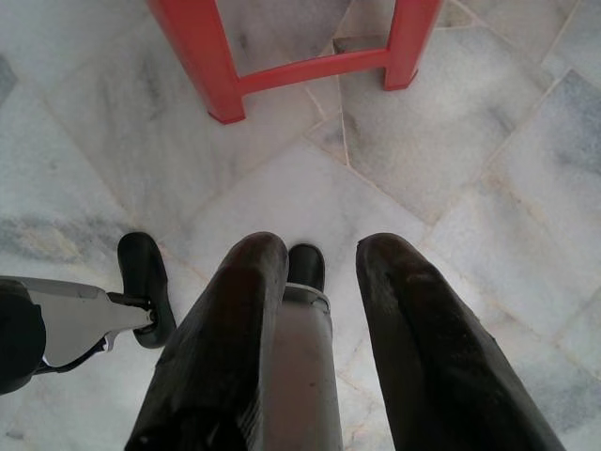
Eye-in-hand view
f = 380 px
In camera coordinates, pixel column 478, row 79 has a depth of 60.6cm.
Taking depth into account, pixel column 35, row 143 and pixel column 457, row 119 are 71.5cm apart.
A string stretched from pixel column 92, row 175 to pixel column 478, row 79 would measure 66.4cm.
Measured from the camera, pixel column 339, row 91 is 61.3cm away.
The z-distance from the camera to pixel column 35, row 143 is 64.0cm.
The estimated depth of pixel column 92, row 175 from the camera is 63.8cm.
